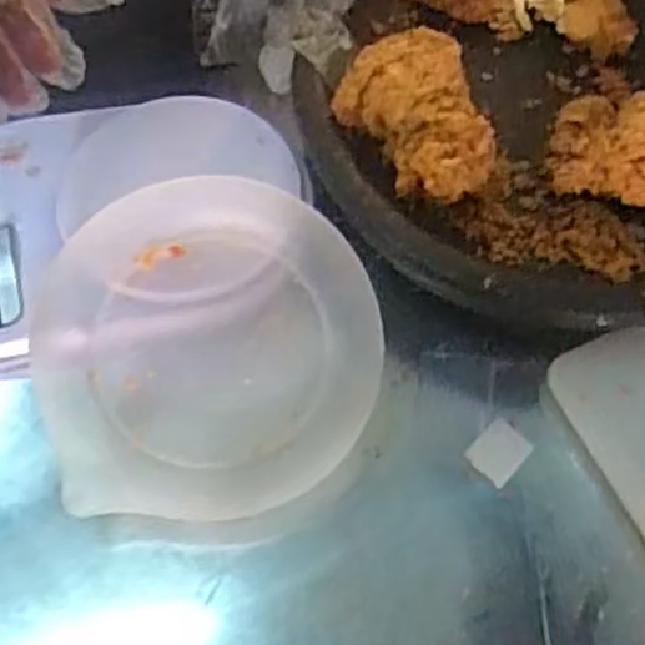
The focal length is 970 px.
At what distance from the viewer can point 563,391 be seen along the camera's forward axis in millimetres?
488

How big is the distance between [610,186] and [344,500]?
0.679 ft

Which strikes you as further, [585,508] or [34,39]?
[585,508]

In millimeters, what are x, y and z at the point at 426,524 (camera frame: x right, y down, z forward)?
(50, 97, 473)

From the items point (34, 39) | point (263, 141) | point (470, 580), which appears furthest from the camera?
point (263, 141)

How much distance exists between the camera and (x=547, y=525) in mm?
462

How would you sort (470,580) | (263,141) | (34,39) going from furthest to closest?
1. (263,141)
2. (470,580)
3. (34,39)

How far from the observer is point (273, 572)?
1.551ft

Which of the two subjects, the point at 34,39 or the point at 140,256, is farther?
the point at 140,256

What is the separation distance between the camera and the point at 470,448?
0.48 metres

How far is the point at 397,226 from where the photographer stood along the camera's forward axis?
0.46 metres

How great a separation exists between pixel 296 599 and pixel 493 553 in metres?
0.10

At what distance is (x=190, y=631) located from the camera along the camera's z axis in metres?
0.46

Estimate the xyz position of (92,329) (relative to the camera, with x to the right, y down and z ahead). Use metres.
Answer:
(-0.112, 0.003, 0.494)

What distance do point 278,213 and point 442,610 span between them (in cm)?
20.0

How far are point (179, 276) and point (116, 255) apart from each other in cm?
3.1

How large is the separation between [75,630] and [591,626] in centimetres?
23.4

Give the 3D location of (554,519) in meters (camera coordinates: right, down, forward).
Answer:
(0.111, 0.094, 0.462)

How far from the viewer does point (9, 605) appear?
469 mm

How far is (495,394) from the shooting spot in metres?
0.49

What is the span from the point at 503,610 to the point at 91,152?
0.32 meters

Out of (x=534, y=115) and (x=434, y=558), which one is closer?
(x=434, y=558)

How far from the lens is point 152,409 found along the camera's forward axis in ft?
1.57
